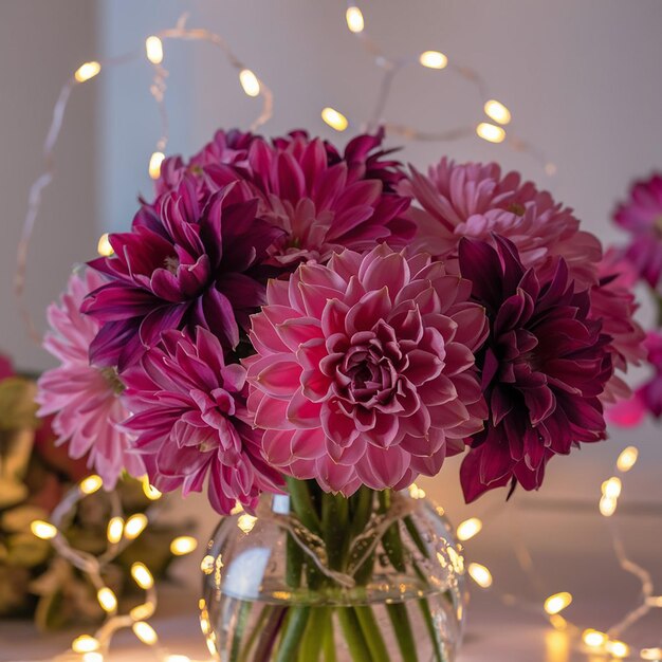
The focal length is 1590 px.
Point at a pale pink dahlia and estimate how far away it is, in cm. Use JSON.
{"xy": [367, 370], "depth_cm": 67.1}
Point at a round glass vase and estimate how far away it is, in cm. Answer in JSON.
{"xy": [334, 581], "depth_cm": 77.2}
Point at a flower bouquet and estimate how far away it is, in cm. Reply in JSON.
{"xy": [335, 377], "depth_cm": 66.1}
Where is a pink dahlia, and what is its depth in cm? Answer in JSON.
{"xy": [531, 368], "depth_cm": 69.1}
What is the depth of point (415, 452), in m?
0.668
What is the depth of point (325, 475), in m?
0.671
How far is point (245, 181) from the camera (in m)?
0.740
